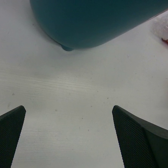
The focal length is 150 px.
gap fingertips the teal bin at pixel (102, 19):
13 cm
